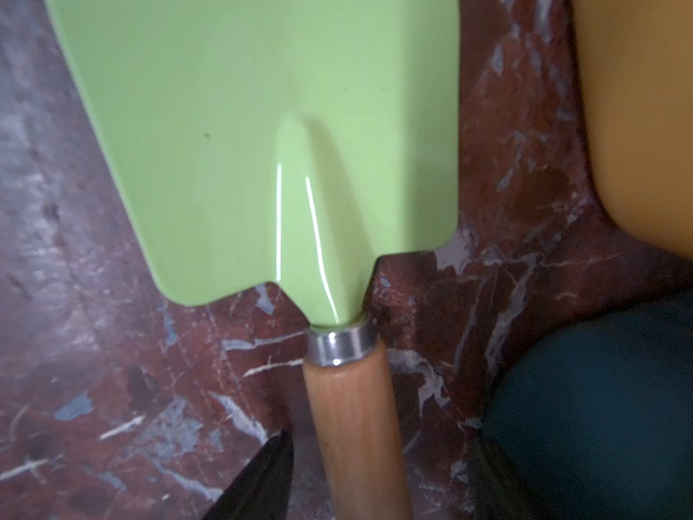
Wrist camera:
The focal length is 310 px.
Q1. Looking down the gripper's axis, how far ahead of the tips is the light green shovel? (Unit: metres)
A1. Roughly 0.011 m ahead of the tips.

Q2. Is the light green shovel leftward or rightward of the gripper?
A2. Left!

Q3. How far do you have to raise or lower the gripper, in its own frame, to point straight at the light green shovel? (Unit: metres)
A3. Target offset 0.087 m up.

